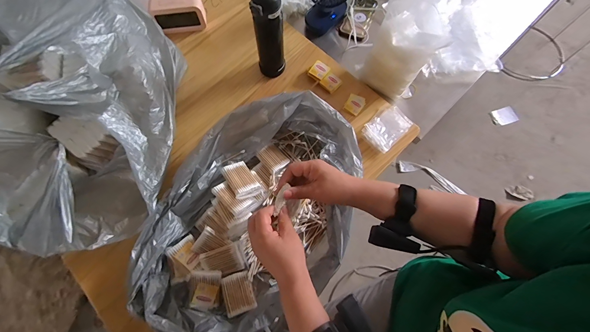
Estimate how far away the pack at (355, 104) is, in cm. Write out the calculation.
Edges: (360, 96), (350, 113)
True span ≈ 4.9 cm
Span in pixels = √((360 − 350)² + (113 − 96)²) = 20 px
Focal length ≈ 270 px
Depth = focal length × true span ÷ span in pixels = 270 × 4.9 ÷ 20 = 66.2 cm
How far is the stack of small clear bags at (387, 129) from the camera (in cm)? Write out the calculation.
Edges: (370, 143), (402, 112)
True span ≈ 10.8 cm
Span in pixels = √((402 − 370)² + (143 − 112)²) = 45 px
Depth = focal length × true span ÷ span in pixels = 270 × 10.8 ÷ 45 = 64.8 cm
